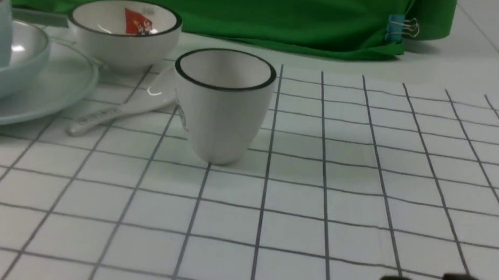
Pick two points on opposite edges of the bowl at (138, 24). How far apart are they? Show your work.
Physical size: about 10.3 cm
Opposite edges: (70, 29), (177, 42)
Apparent size = sqrt((177 - 70)^2 + (42 - 29)^2) = 108 px
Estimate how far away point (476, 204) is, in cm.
40.1
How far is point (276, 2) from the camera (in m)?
0.61
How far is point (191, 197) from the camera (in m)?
0.36
